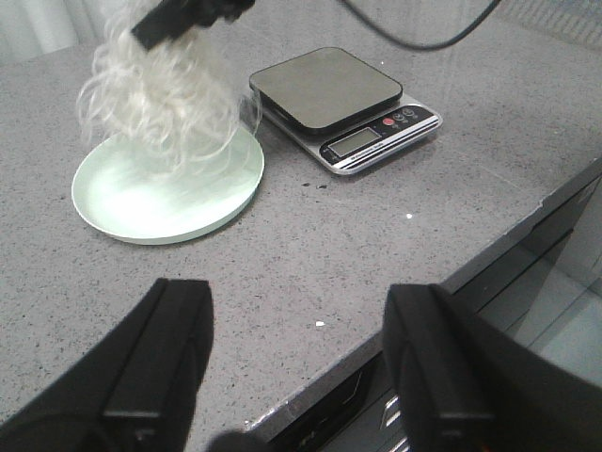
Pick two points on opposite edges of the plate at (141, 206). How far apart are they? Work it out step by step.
Physical size: about 17.2 cm
Opposite edges: (71, 194), (258, 182)
Apparent size = sqrt((258 - 71)^2 + (194 - 182)^2) = 187 px
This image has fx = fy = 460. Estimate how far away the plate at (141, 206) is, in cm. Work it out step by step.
Depth = focal length * physical size / apparent size = 460 * 17.2 / 187 = 42.3 cm
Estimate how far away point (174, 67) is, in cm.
36.1
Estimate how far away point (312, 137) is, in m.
0.477
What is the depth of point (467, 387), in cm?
8.1
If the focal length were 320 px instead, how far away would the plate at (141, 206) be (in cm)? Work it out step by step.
Depth = focal length * physical size / apparent size = 320 * 17.2 / 187 = 29.4 cm
